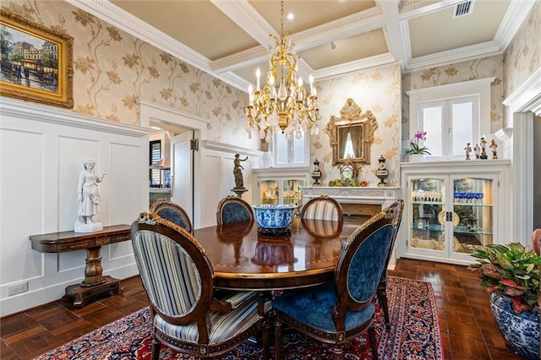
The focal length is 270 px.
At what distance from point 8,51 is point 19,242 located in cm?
169

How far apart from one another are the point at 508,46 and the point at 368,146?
7.12 feet

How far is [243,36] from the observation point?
3541 mm

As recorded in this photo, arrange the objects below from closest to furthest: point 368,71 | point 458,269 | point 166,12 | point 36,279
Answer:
point 36,279, point 166,12, point 458,269, point 368,71

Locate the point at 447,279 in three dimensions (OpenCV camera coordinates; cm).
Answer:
(215, 121, 326)

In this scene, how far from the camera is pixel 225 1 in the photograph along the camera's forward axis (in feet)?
9.07

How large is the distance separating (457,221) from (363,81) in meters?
2.57

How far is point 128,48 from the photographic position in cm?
324

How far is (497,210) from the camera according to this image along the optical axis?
360cm

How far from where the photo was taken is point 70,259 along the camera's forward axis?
276cm

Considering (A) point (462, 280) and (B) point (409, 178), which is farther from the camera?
(B) point (409, 178)

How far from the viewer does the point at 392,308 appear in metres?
2.47

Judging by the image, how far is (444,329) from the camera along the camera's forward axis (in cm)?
214

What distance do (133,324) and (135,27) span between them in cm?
323

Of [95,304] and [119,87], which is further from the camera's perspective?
[119,87]

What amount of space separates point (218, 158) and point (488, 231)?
4.18 metres

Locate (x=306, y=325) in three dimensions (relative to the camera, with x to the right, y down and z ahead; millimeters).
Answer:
(199, 806, 1485)

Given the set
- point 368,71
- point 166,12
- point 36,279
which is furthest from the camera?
point 368,71

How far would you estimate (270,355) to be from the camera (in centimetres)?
184

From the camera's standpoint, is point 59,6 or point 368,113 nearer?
point 59,6

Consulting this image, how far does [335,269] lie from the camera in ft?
4.57

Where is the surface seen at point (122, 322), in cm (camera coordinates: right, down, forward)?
(-123, 119, 224)

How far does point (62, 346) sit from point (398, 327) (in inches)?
99.0
